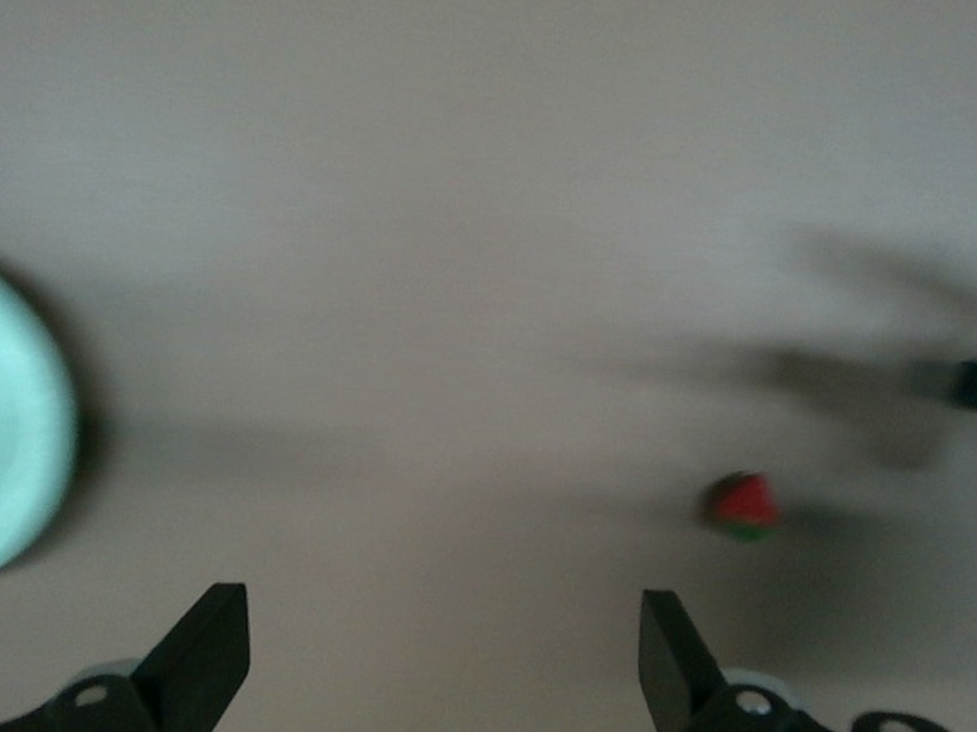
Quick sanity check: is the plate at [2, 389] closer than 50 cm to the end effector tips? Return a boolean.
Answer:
True
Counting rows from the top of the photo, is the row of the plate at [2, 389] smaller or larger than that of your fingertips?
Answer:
Smaller
